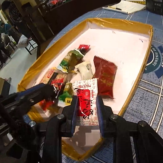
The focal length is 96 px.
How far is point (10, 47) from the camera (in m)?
2.93
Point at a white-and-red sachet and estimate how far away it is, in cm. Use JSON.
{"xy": [86, 97], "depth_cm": 12.4}
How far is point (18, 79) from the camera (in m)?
1.72
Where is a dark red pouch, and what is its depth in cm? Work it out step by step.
Position in the image: (105, 77)
Edge pixels: (93, 76), (114, 78)
Apparent span = sqrt((114 - 93)**2 + (78 - 76)**2) = 21 px
Actual span ~ 3.4 cm
Depth = focal length * actual span / apparent span = 96 * 3.4 / 21 = 15.5 cm
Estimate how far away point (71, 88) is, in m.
0.15
